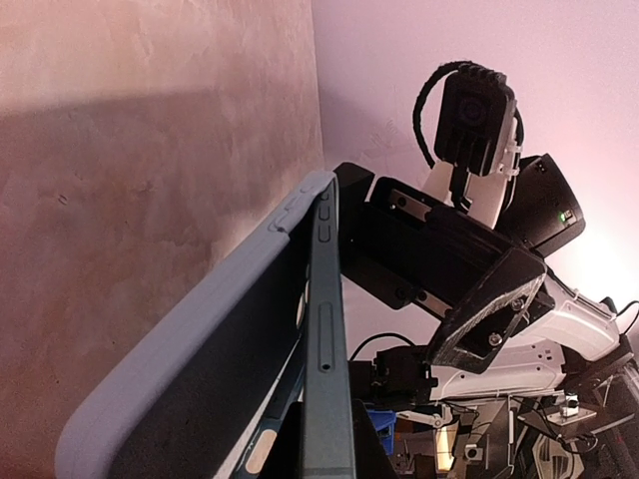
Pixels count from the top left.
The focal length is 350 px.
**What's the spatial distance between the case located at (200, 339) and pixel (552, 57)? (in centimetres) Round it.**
around 64 cm

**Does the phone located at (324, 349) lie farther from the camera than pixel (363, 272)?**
nope

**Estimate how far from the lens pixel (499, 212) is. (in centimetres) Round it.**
around 19 cm

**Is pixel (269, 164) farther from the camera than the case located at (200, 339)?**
yep

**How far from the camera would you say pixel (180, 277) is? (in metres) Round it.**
around 0.14 m

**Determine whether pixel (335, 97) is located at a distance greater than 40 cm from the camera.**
yep

